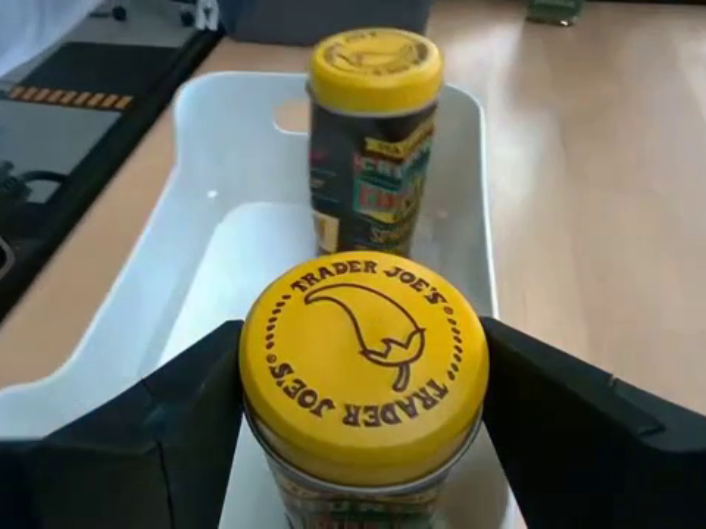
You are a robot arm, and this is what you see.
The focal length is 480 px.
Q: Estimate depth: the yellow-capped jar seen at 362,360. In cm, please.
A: 8.7 cm
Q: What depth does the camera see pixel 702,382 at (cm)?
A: 21.9 cm
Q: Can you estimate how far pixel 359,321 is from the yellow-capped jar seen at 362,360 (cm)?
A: 0.9 cm
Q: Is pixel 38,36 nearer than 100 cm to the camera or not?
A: No
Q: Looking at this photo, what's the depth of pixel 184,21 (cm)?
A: 45.8 cm
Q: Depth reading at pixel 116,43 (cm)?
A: 226.1 cm
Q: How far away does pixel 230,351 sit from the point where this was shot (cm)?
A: 8.7 cm
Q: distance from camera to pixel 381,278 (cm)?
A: 10.1 cm
